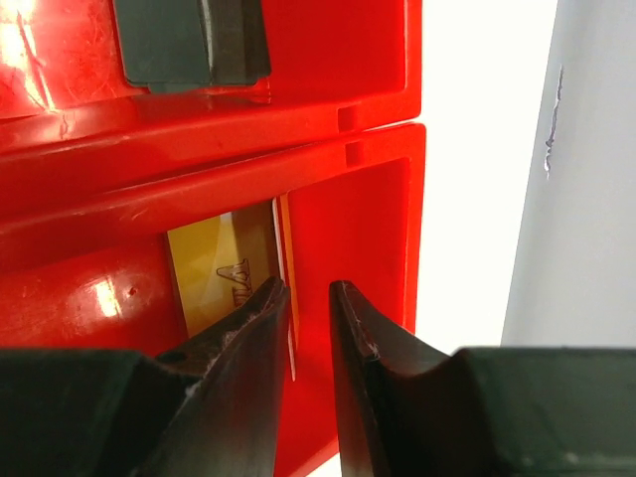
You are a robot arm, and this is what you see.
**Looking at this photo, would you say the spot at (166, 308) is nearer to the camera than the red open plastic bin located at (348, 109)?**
no

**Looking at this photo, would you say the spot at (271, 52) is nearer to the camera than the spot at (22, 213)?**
no

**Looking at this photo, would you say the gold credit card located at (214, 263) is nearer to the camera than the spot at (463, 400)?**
no

